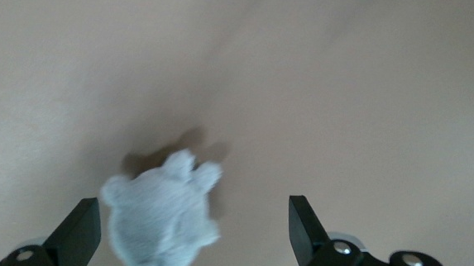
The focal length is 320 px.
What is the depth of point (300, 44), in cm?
28.2
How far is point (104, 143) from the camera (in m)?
0.293
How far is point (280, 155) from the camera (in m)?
0.312
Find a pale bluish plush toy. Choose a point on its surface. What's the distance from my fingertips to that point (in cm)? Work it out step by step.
Where the fingertips would meet: at (195, 201), depth ~ 16.4 cm
Pale bluish plush toy: at (160, 226), depth ~ 24.1 cm
Ahead = object depth - fingertip depth = 24.1 - 16.4 = 7.7 cm
Right of the fingertips ~ -3.2 cm
Down from the fingertips ~ 4.7 cm
Total distance = sqrt(ahead**2 + right**2 + down**2) = sqrt(7.7**2 + (-3.2)**2 + 4.7**2) = 9.6 cm
